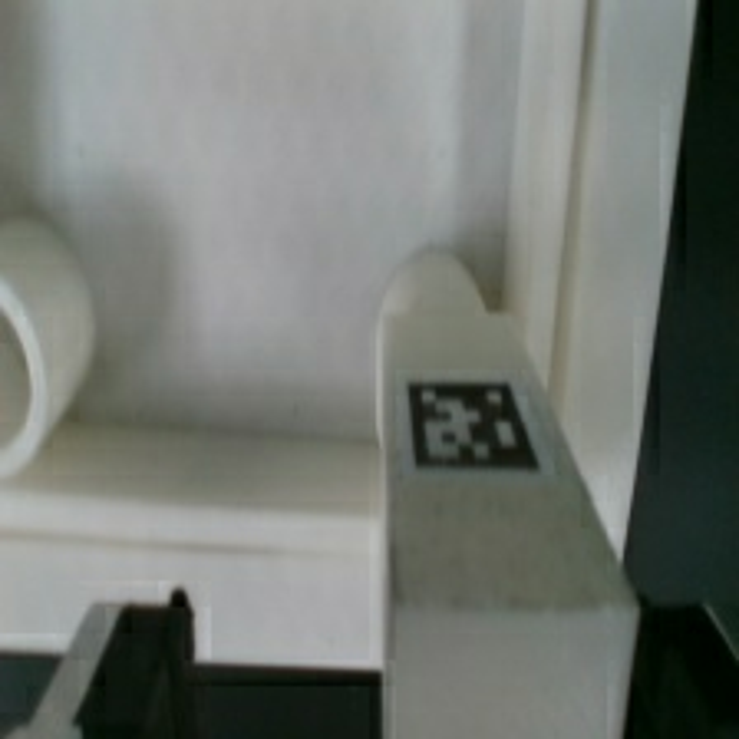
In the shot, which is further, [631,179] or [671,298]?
[671,298]

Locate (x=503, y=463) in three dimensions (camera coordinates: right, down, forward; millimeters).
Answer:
(22, 10, 89)

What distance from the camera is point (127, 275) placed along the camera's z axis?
0.15 m

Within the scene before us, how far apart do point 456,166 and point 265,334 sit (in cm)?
6.1

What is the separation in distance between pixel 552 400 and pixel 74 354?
126 millimetres

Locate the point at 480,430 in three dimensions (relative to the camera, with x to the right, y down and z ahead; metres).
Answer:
(0.019, 0.007, 0.095)

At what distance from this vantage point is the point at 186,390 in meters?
0.16

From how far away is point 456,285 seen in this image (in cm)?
13.7

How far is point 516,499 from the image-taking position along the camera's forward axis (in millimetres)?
83

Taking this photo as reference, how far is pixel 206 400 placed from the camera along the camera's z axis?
15.7cm

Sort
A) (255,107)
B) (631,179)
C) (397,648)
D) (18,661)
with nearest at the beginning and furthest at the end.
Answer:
1. (397,648)
2. (631,179)
3. (255,107)
4. (18,661)

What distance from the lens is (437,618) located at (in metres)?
0.07

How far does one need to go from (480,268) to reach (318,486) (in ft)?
0.19

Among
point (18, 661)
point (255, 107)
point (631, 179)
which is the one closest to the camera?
point (631, 179)

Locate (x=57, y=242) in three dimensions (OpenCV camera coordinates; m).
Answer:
(-0.089, -0.019, 0.146)

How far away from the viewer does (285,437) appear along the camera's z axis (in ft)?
0.52

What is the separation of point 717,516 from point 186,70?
0.18 meters

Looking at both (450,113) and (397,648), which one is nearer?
(397,648)

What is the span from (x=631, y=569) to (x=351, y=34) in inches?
5.12

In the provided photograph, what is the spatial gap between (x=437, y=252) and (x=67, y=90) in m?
0.10

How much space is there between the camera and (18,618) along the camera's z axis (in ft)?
0.47

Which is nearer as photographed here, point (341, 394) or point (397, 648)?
point (397, 648)

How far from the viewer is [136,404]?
0.16 meters
